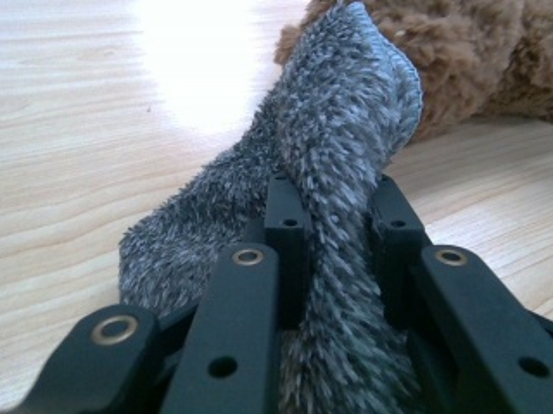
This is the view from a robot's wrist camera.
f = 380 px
As far as I can tell, the bear @ 498,52 is 211 millimetres from the camera.
The difference in camera distance, the cloth @ 336,130 minus the surface at 223,292, is 29 millimetres.
The 3D distance between the bear @ 498,52 and the cloth @ 336,130 comes to 179 millimetres.
In the real scene, the surface at 384,144 and the surface at 287,266 are separated by 43 millimetres, point to point.
The distance between the lens and the surface at 384,144 is 98 millimetres.
In this image, the depth of the surface at 362,125 is roughly 95 millimetres.
